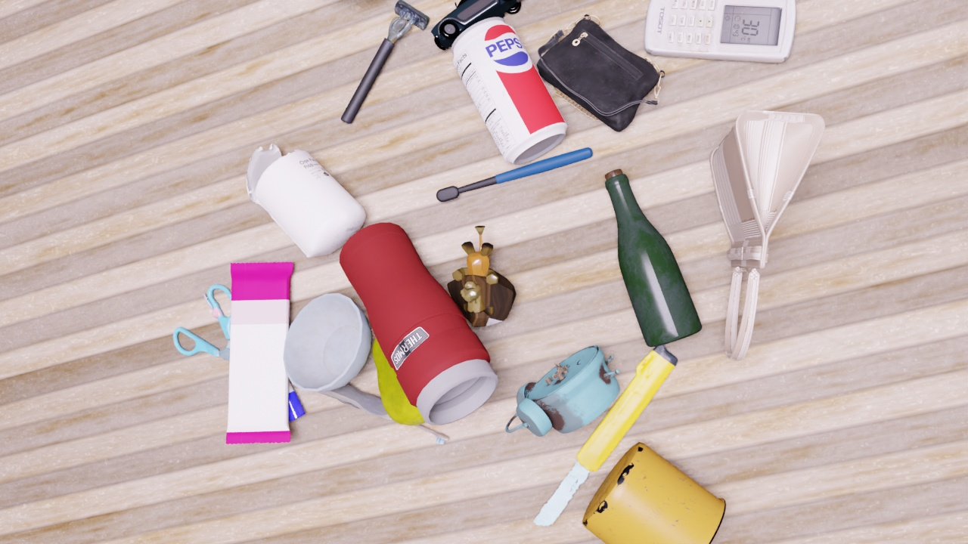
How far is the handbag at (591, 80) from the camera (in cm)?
68.3
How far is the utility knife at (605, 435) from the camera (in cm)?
69.5
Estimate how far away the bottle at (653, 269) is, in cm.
67.2
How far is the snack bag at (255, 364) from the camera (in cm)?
75.5
